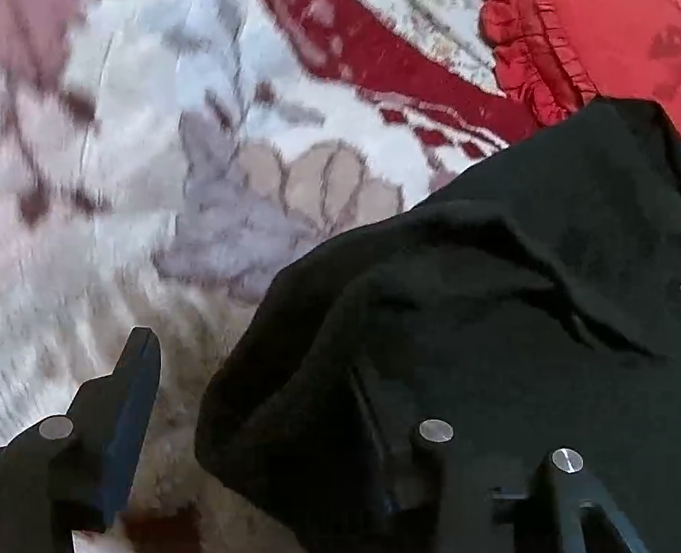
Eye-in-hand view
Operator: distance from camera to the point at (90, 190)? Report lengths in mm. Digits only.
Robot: 163
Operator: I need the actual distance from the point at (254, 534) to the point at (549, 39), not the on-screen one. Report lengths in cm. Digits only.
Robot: 44.1
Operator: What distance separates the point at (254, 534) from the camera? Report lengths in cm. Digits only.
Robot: 14.7
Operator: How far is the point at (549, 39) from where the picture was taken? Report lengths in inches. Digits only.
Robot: 14.3
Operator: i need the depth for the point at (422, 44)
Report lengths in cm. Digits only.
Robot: 42.0
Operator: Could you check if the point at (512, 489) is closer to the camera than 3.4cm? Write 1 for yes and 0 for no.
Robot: 0
